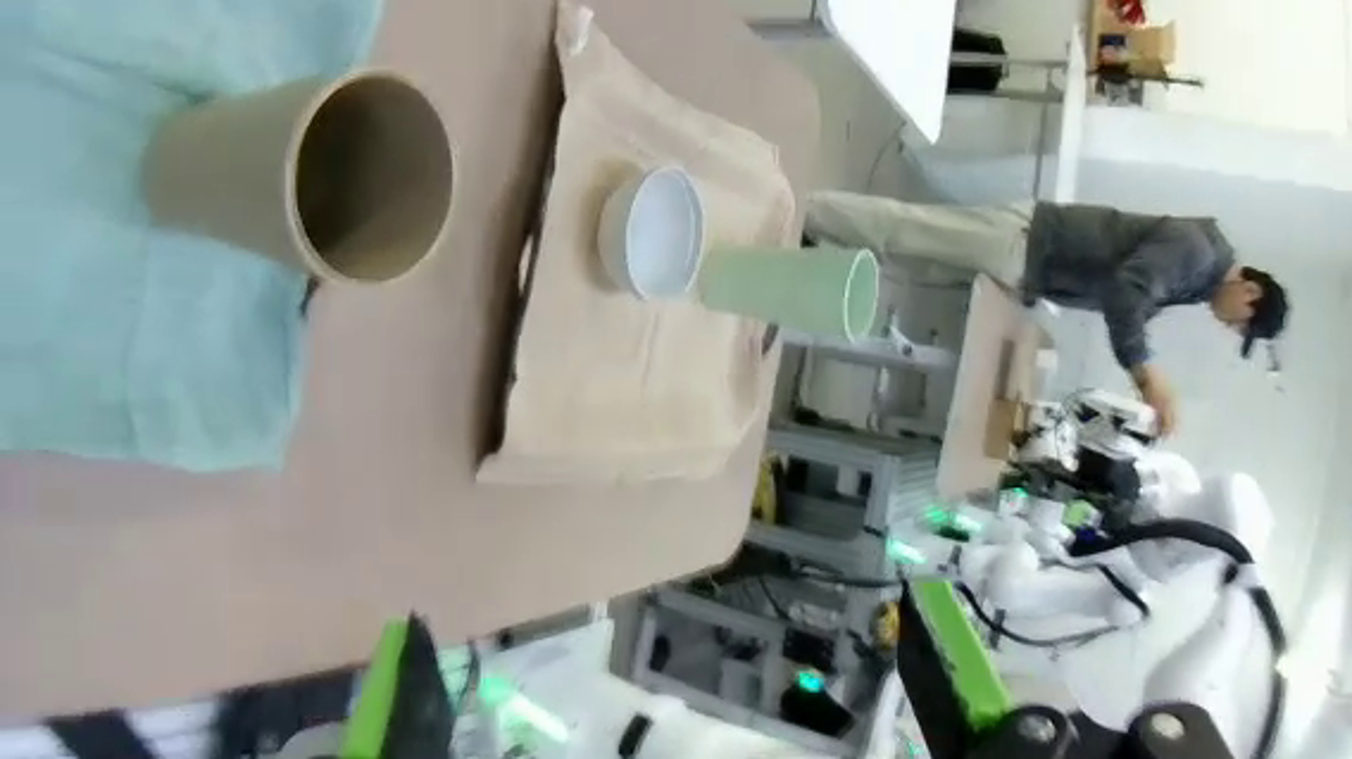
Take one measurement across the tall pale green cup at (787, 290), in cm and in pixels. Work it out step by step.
Real size ~ 7.1 cm
Edge pixels: (787, 328), (788, 252)
Apparent size = sqrt((788 - 787)**2 + (328 - 252)**2) = 76 px
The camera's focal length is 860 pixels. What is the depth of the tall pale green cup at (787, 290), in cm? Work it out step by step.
Depth = focal length * real size / apparent size = 860 * 7.1 / 76 = 80.3 cm
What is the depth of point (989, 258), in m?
2.627
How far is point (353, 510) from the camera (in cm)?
51.5
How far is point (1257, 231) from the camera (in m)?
3.780
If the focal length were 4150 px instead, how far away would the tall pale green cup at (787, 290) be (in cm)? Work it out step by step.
Depth = focal length * real size / apparent size = 4150 * 7.1 / 76 = 387.7 cm
